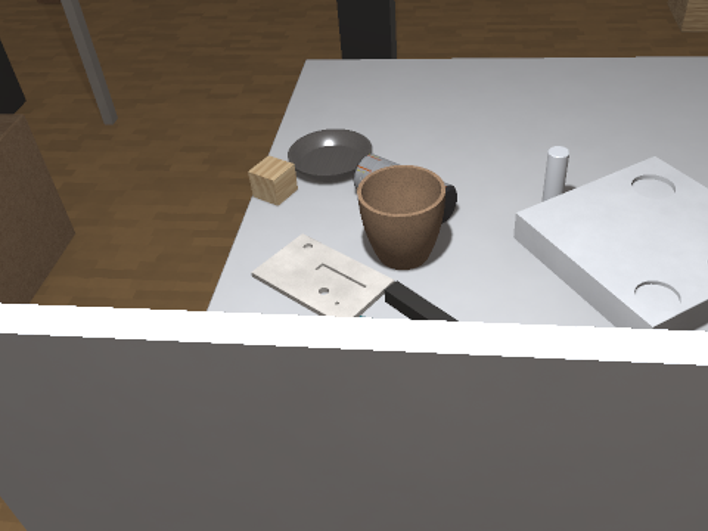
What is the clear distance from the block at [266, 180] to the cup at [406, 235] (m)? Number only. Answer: 0.148
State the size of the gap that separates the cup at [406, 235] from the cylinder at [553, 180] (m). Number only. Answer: 0.139
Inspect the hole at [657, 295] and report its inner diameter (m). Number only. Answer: 0.045
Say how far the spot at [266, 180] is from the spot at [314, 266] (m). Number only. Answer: 0.158
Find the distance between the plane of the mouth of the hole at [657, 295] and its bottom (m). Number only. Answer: 0.005
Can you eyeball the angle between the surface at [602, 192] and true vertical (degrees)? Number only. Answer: 90
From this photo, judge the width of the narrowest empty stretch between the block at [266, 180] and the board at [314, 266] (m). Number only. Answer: 0.078
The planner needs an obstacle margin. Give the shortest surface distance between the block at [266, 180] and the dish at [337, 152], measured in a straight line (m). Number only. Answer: 0.011
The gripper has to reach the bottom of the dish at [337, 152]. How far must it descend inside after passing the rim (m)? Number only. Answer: 0.018
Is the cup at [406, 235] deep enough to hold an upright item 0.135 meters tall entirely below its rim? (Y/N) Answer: N.
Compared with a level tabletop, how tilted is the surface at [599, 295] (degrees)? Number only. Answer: 90
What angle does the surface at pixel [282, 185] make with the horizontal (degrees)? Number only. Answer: 90
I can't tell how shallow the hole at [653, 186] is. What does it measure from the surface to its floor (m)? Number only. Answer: 0.007
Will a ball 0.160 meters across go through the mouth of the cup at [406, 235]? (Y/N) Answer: N.
